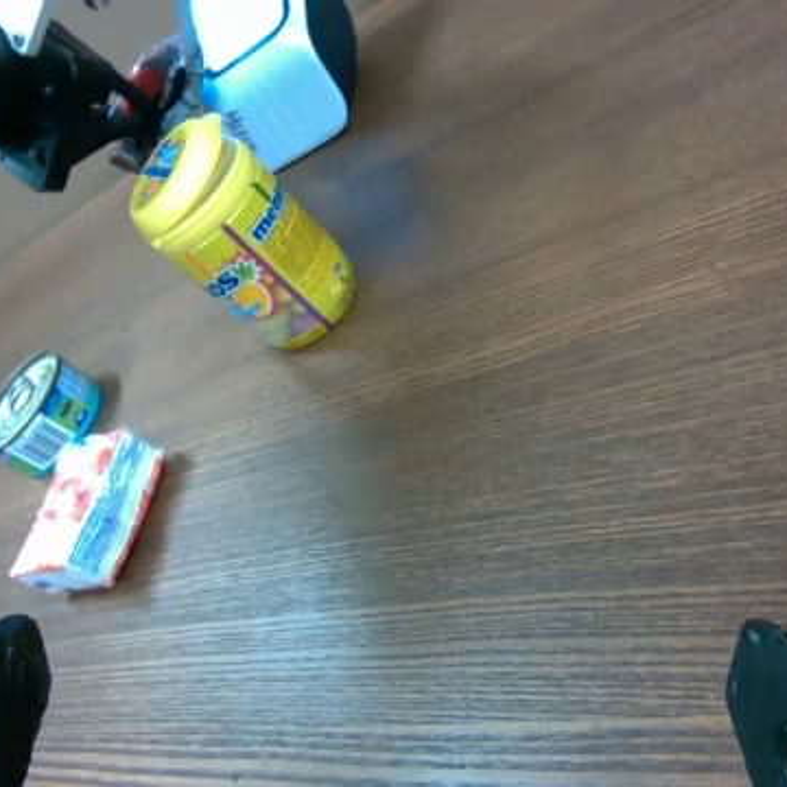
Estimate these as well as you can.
the can near x=42, y=412 forward offset from the gripper tips along the gripper's axis: 28.6 cm.
sideways offset of the can near x=42, y=412 from fingertips: Left by 19.8 cm.
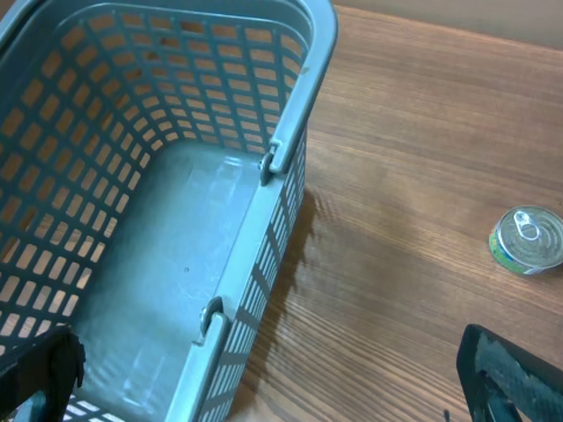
the can forward offset from the gripper tips along the gripper's axis: 30.1 cm.
sideways offset of the can from fingertips: Right by 29.8 cm.
